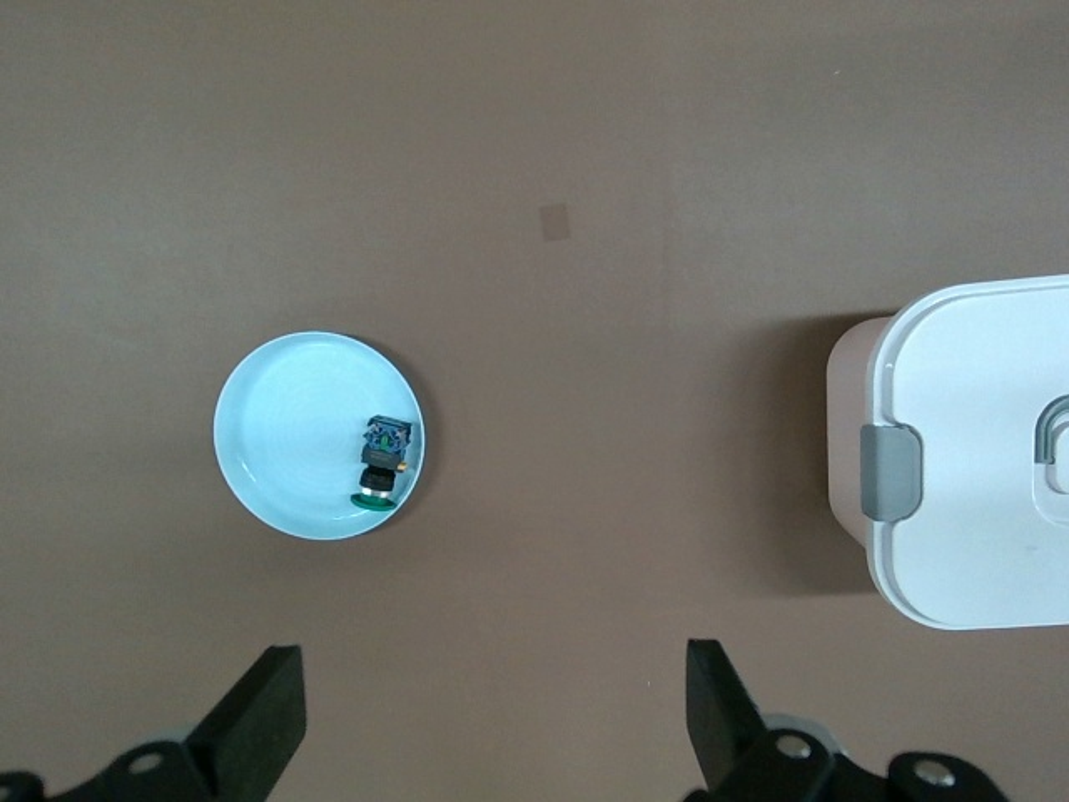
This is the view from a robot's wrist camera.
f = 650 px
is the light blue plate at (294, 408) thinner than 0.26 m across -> Yes
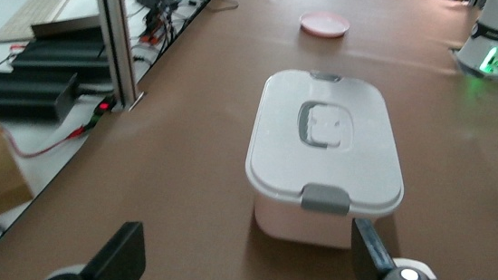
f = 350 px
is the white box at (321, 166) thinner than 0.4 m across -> Yes
